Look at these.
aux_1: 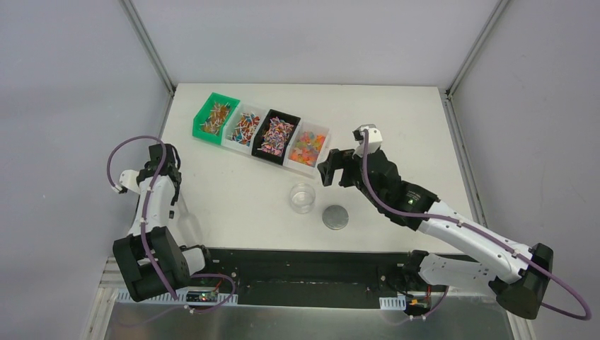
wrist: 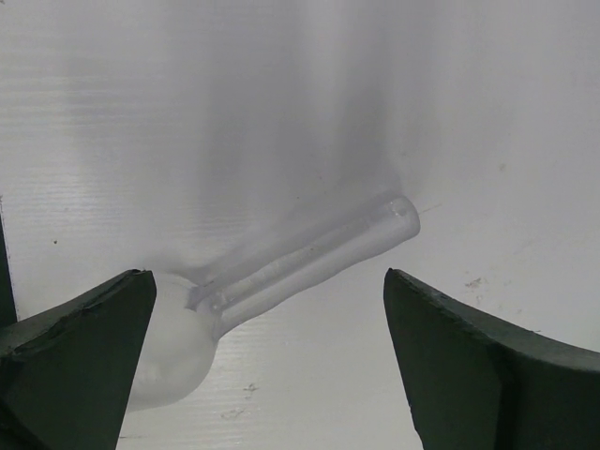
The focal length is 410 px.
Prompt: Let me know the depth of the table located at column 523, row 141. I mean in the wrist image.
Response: 23.4 centimeters

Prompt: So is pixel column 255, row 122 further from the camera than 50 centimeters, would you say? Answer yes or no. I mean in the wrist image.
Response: No

